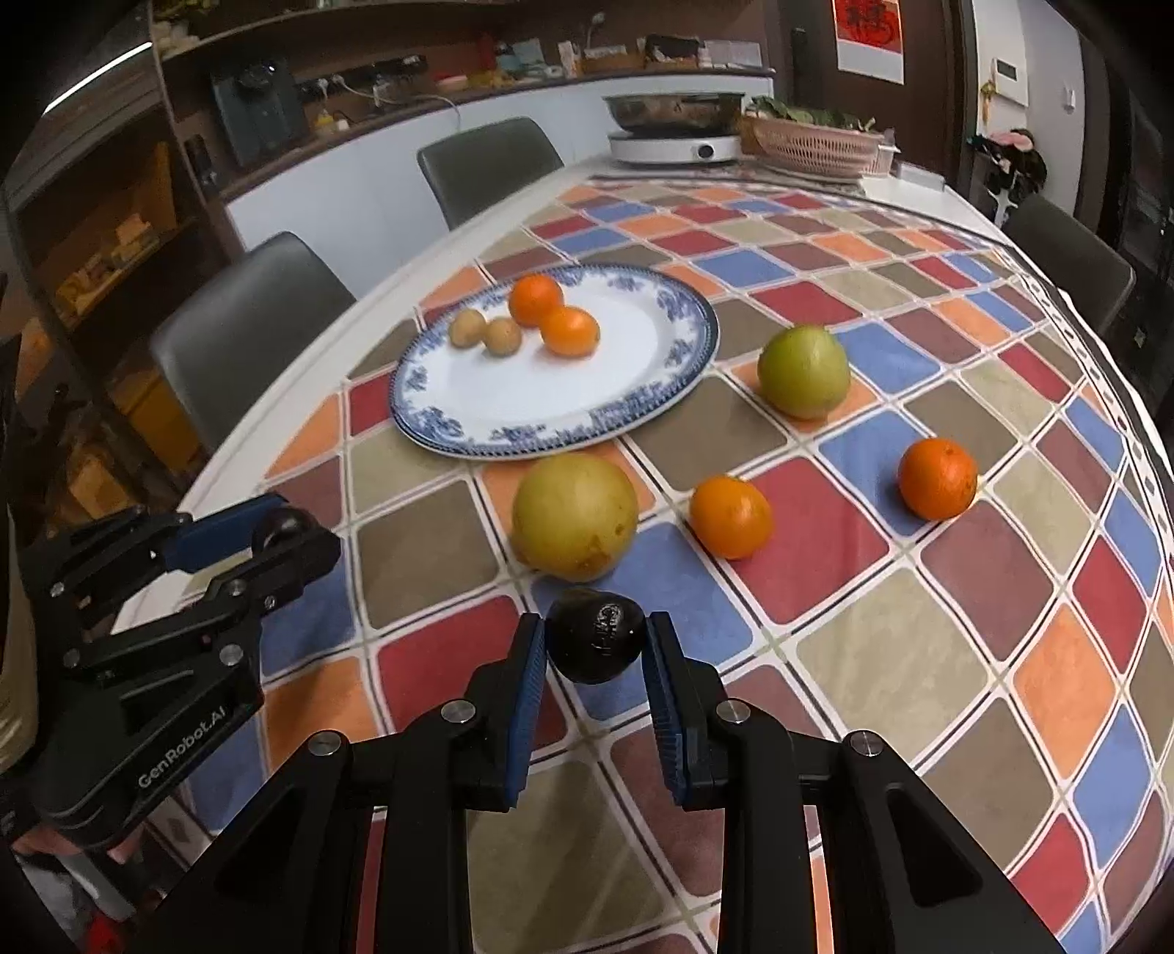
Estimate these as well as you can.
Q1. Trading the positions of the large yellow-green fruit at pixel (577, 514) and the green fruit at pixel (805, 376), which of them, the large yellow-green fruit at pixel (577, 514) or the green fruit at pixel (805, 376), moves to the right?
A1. The large yellow-green fruit.

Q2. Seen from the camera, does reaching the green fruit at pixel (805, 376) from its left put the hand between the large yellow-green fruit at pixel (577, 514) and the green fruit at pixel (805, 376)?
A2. Yes.

